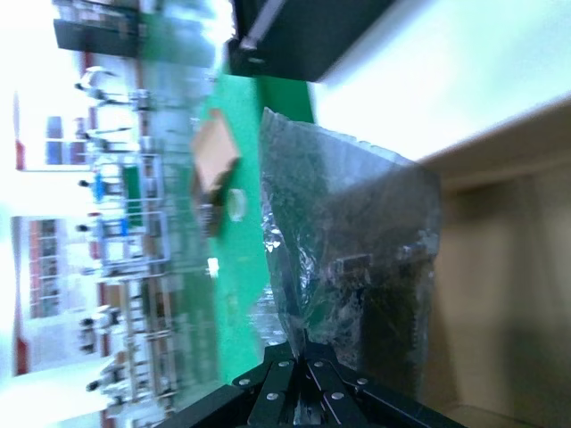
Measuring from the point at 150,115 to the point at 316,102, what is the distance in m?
7.244

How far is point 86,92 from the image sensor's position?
6598mm

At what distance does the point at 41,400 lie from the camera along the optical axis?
5996 millimetres

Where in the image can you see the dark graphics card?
[392, 295]

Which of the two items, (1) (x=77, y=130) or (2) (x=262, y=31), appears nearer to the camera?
(2) (x=262, y=31)

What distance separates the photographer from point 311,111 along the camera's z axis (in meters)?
0.930

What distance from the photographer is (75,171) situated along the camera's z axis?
6.508m

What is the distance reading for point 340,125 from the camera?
0.554m

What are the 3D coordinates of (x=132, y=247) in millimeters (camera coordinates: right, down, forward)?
(-2627, 610, 6084)

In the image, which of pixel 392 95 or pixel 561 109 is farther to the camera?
pixel 392 95

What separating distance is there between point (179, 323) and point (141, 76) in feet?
16.358

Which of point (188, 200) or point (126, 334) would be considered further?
point (126, 334)

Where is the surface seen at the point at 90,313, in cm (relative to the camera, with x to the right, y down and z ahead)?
(-358.9, 188.3, 646.8)

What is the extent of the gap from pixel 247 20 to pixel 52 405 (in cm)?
773.8

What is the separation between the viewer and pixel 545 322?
306 mm

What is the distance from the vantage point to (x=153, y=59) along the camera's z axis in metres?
6.396

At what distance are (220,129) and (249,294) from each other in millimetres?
523

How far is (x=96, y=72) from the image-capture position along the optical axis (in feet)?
22.202
